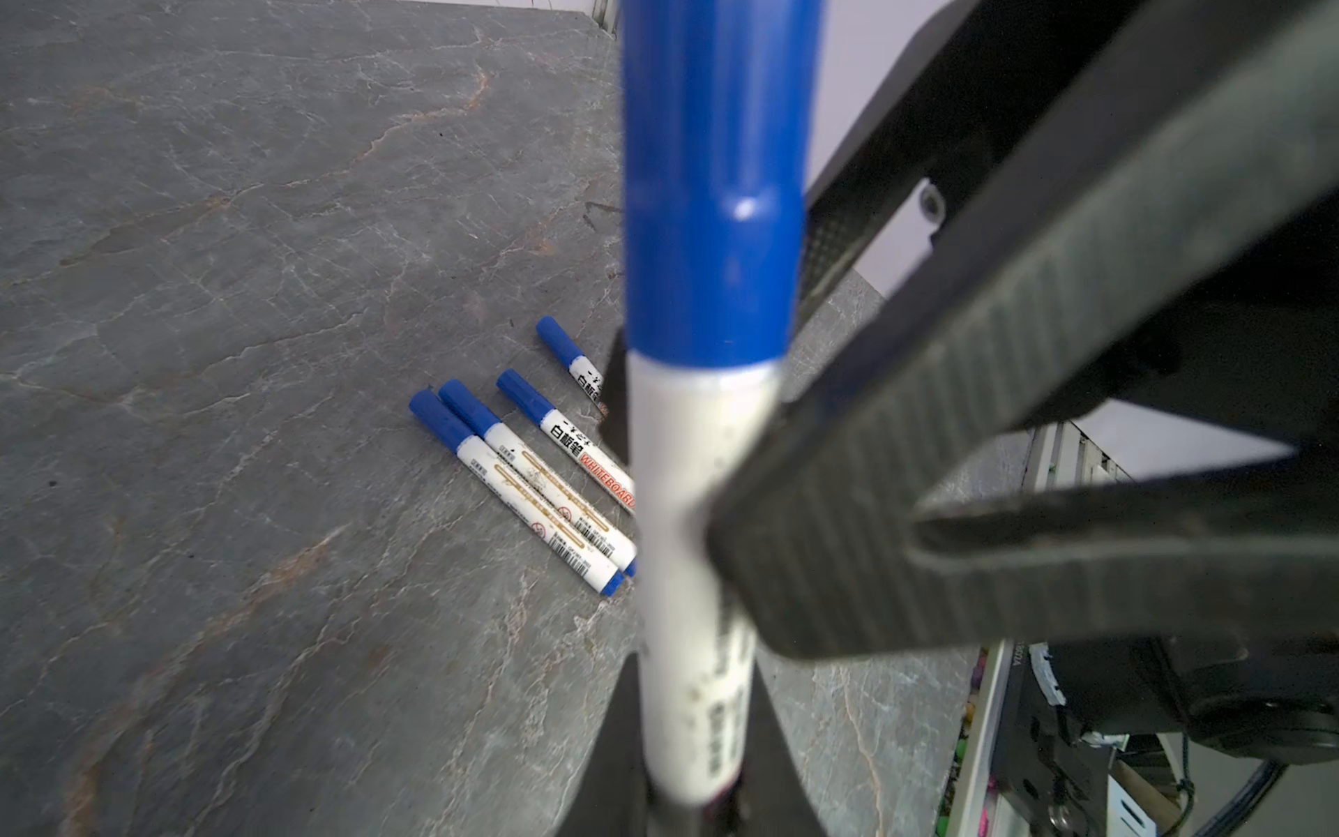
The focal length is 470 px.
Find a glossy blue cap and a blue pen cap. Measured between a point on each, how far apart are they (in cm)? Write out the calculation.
Glossy blue cap: pixel (453, 393), depth ≈ 24.9 cm
Blue pen cap: pixel (513, 385), depth ≈ 26.6 cm
Gap in the image plane ≈ 2.6 cm
Depth gap = 26.6 - 24.9 = 1.7 cm
Straight-line distance = √(gap in the image plane² + depth gap²) = √(2.6² + 1.7²) = 3.1 cm
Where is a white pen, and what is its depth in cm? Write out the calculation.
Position in the image: (597, 570)
Edge pixels: (414, 396), (616, 589)
Size in pixels = √((616 - 414)² + (589 - 396)²) = 279 px
Actual size ≈ 13.7 cm
Depth = focal length · actual size / size in pixels = 470 · 13.7 / 279 = 23.1 cm
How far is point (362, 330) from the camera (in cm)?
26.0
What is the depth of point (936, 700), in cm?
28.2
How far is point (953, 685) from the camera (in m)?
0.292
